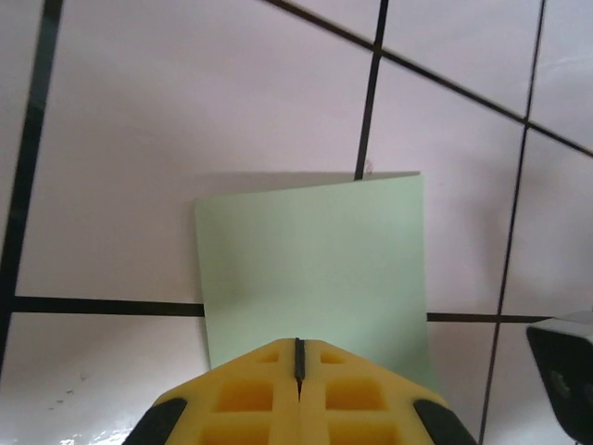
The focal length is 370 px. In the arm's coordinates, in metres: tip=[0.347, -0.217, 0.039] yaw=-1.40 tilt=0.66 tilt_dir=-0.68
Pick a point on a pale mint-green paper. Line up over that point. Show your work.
Pale mint-green paper: at (321, 261)
Going straight down, the gripper lands at: (253, 326)
Offset right in the picture: about 0.026 m
Offset up in the picture: about 0.019 m
Picture right, in the arm's axes = (cos(yaw), sin(yaw)) = (cos(-1.40), sin(-1.40)) = (0.170, -0.985)
Picture up, in the arm's axes = (-sin(yaw), cos(yaw)) = (0.985, 0.170)
Move = offset right * picture right + offset up * picture up = 0.026 * (0.170, -0.985) + 0.019 * (0.985, 0.170) = (0.023, -0.022) m
New position = tip + move = (0.347, -0.217) + (0.023, -0.022) = (0.370, -0.239) m
Length of the move = sqrt(0.023^2 + (-0.022)^2) = 0.032 m
Lined up to begin with (within 0.02 m)? 0.032 >= 0.02, so no
